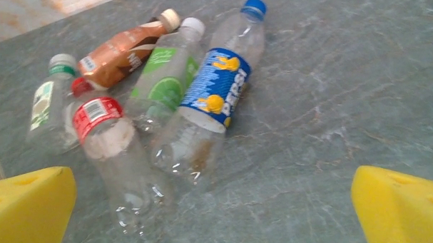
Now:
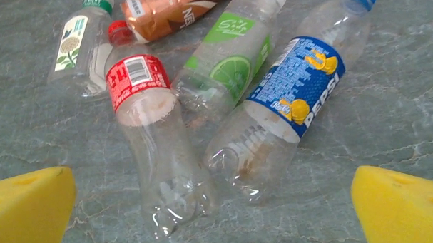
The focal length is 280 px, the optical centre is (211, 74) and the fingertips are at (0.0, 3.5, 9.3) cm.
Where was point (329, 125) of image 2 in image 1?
[253, 112]
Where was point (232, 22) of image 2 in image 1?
[160, 54]
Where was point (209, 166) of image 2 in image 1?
[157, 165]
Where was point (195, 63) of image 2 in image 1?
[137, 91]
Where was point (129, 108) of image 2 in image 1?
[91, 140]
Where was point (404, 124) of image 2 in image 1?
[307, 94]
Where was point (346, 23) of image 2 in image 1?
[245, 31]
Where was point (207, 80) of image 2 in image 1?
[147, 101]
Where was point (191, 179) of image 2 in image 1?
[156, 188]
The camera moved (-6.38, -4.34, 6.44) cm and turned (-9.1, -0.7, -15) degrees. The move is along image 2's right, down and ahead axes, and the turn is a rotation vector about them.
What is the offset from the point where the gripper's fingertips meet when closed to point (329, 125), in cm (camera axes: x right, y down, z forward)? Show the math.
Match in image 1: (253, 112)
Lens distortion: small
Without the rotation = (253, 112) rotated by (9.1, 0.7, 15) degrees = (251, 78)
Shift in x = 251 − 329 = -78 px
Pixels from centre = 251 − 211 = 40 px
Depth = (focal length × move right − pixels from centre × move ahead) ÷ shift = (280 × (-6.38) − 40 × 6.44) ÷ (-78) = (-1786.4 − 257.6) ÷ (-78) = -2044 ÷ (-78) = 26.2 cm
Right of the camera = (x − centre x) × depth ÷ focal length = (329 − 211) × 26.2 ÷ 280 = 11.0 cm
Down from the camera = (y − centre y) × depth ÷ focal length = (125 − 74) × 26.2 ÷ 280 = 4.8 cm
From the fingertips = (right, down, depth) − fingertips = (11.0, 4.8, 26.2) − (0.0, 3.5, 9.3) = (11.0, 1.3, 16.9) cm
Between the fingers? no
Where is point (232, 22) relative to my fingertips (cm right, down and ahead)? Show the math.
Match in image 1: (160, 54)
Lens distortion: small
Without the rotation = (160, 54) rotated by (9.1, 0.7, 15) degrees = (175, -4)
Shift in x = 175 − 232 = -57 px
Pixels from centre = 175 − 211 = -36 px
Depth = (focal length × move right − pixels from centre × move ahead) ÷ shift = (280 × (-6.38) − (-36) × 6.44) ÷ (-57) = (-1786.4 − (-231.84)) ÷ (-57) = -1554.56 ÷ (-57) = 27.3 cm
Right of the camera = (x − centre x) × depth ÷ focal length = (232 − 211) × 27.3 ÷ 280 = 2.0 cm
Down from the camera = (y − centre y) × depth ÷ focal length = (22 − 74) × 27.3 ÷ 280 = -5.1 cm
From the fingertips = (right, down, depth) − fingertips = (2.0, -5.1, 27.3) − (0.0, 3.5, 9.3) = (2.0, -8.6, 18.0) cm
Between the fingers? no
